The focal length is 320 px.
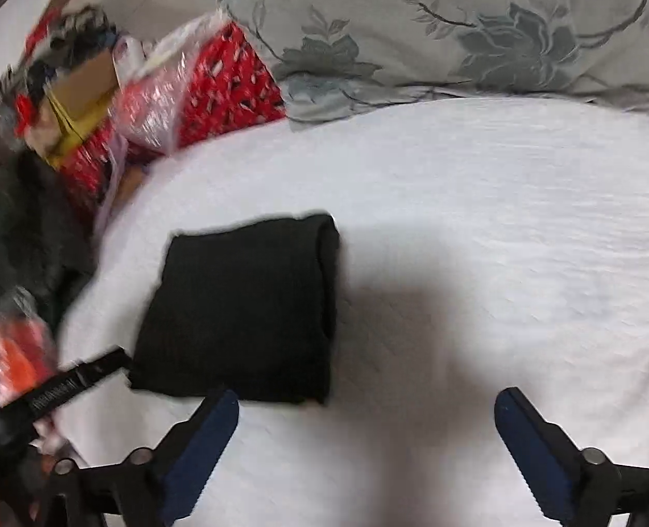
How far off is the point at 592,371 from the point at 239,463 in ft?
0.822

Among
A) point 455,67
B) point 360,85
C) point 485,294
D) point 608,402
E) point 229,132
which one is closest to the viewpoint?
point 608,402

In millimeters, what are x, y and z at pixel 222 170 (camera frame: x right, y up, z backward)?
(-160, 146, -467)

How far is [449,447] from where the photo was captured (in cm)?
15.2

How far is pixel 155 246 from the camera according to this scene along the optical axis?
41.7cm

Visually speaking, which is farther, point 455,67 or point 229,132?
point 229,132

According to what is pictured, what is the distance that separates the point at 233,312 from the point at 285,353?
52 millimetres

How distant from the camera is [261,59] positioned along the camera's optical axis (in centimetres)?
40.4

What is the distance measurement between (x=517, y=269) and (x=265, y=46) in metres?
0.422

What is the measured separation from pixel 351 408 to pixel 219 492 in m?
0.128

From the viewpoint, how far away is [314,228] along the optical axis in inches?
8.02

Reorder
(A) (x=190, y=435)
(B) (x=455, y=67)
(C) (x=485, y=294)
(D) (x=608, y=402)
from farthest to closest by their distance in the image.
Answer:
1. (B) (x=455, y=67)
2. (C) (x=485, y=294)
3. (D) (x=608, y=402)
4. (A) (x=190, y=435)

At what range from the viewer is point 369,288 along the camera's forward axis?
0.765ft

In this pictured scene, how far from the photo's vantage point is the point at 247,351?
18.0 centimetres

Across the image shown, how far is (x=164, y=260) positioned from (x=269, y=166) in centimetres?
19.4

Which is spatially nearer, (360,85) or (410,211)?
(410,211)

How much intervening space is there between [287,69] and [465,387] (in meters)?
0.462

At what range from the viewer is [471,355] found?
0.584 feet

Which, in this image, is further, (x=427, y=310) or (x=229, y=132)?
(x=229, y=132)

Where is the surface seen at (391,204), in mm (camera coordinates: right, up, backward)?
(58, 53, -274)

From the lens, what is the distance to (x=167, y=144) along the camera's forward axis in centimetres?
61.2

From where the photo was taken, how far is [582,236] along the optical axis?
18.5cm

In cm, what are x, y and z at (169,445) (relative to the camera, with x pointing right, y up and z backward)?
(-4.5, -4.8, -7.1)
